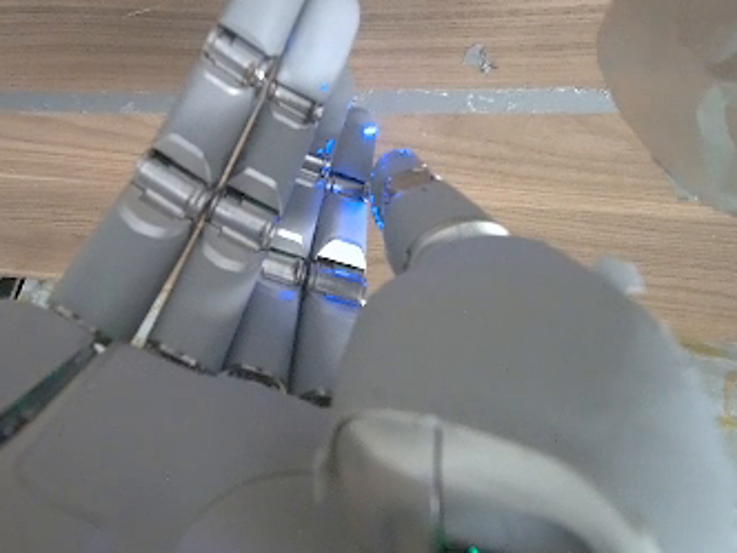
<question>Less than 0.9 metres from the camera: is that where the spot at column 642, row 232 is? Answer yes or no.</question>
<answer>yes</answer>
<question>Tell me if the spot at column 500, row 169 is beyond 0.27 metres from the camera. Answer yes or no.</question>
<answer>yes</answer>
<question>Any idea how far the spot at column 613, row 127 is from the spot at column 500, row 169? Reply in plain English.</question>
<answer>They're about 0.076 metres apart.</answer>
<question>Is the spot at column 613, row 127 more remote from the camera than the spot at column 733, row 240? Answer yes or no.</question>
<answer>no</answer>
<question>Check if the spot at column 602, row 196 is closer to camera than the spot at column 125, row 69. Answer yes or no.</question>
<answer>no</answer>
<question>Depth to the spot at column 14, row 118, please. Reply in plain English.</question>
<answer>Estimated at 0.377 metres.</answer>
